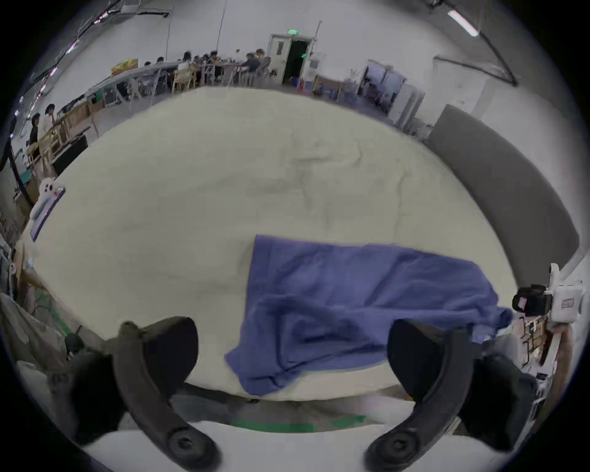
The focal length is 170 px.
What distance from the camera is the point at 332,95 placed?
194.43 inches

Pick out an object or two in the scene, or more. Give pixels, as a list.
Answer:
- shirt [351,302]
